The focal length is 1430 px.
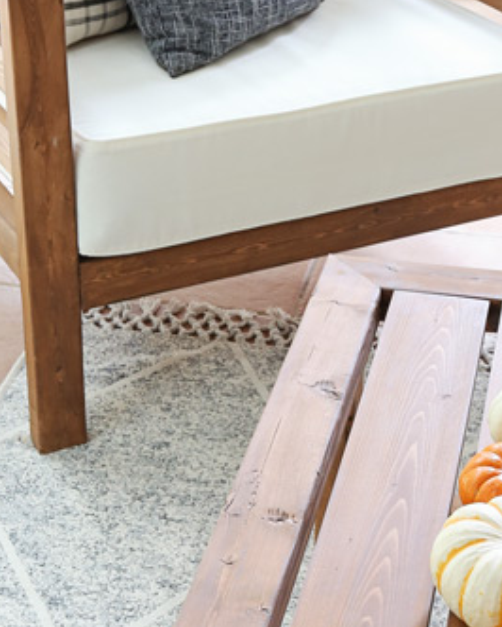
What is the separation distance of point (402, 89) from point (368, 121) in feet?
0.20

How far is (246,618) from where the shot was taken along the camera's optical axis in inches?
43.5

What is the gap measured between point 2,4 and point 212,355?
2.23 ft

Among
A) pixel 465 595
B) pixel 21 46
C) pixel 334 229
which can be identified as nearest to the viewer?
pixel 465 595

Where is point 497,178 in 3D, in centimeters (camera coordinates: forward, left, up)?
(194, -34, 18)

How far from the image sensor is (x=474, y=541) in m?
1.11

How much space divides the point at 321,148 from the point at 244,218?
0.13m

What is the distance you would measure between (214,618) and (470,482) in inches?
10.2

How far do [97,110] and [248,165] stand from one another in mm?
193

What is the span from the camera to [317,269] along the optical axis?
226cm

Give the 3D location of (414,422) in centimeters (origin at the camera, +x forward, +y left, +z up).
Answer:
(134, -15, -10)

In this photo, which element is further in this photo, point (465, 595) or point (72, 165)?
point (72, 165)

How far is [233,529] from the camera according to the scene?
120 centimetres

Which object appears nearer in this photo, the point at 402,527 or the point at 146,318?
the point at 402,527

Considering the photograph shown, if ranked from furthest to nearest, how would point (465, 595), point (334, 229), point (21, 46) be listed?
point (334, 229)
point (21, 46)
point (465, 595)

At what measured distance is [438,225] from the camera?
76.3 inches

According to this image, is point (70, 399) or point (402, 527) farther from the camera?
point (70, 399)

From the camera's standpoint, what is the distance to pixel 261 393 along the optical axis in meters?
1.97

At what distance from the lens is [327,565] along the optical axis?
3.85 feet

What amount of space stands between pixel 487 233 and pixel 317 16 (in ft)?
1.89

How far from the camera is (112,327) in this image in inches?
82.7

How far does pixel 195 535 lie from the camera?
1.71 m

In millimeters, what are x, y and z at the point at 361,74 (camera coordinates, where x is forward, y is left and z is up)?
(1812, -142, 306)
